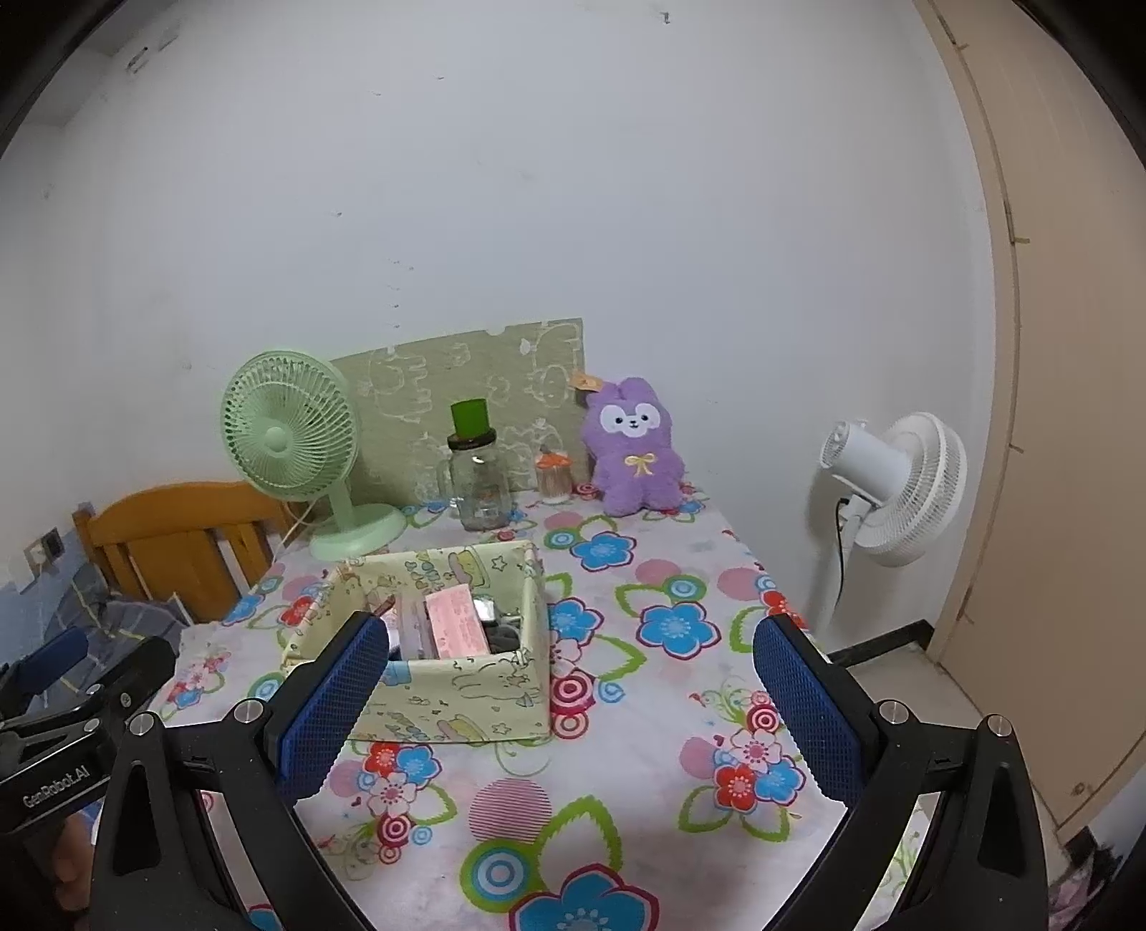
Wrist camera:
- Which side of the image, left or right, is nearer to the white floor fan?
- right
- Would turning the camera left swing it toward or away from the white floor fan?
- away from
